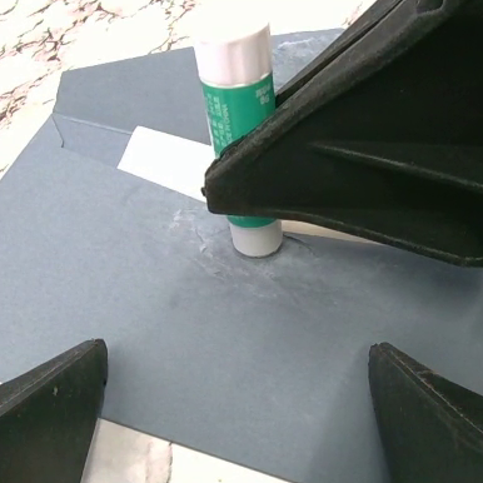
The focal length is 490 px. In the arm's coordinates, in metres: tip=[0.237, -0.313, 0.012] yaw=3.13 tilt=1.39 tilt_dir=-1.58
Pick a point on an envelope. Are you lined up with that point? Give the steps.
Envelope: pixel (237, 354)
Where the gripper would land, going straight down: (235, 360)
Gap right in the image: about 0.001 m
Gap up in the image: about 0.002 m
Image right, in the arm's axes = (cos(yaw), sin(yaw)) = (cos(3.13), sin(3.13)) = (-1.000, 0.012)
Image up, in the arm's axes = (-sin(yaw), cos(yaw)) = (-0.012, -1.000)
Move = gap right * image right + gap up * image up = 0.001 * (-1.000, 0.012) + 0.002 * (-0.012, -1.000) = (-0.001, -0.002) m
New position = tip + move = (0.237, -0.313) + (-0.001, -0.002) = (0.236, -0.315) m
Distance to move = sqrt((-0.001)^2 + (-0.002)^2) = 0.002 m
Lined up (within 0.02 m)? 0.002 < 0.02, so yes
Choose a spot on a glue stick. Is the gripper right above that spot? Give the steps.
Glue stick: pixel (232, 43)
Where the gripper would land, going straight down: (235, 360)
Gap right in the image: about 0.001 m
Gap up in the image: about 0.048 m
Image right, in the arm's axes = (cos(yaw), sin(yaw)) = (cos(3.13), sin(3.13)) = (-1.000, 0.012)
Image up, in the arm's axes = (-sin(yaw), cos(yaw)) = (-0.012, -1.000)
Move = gap right * image right + gap up * image up = 0.001 * (-1.000, 0.012) + 0.048 * (-0.012, -1.000) = (-0.002, -0.048) m
New position = tip + move = (0.237, -0.313) + (-0.002, -0.048) = (0.235, -0.361) m
Distance to move = sqrt((-0.002)^2 + (-0.048)^2) = 0.048 m
Lined up (within 0.02 m)? 0.048 >= 0.02, so no
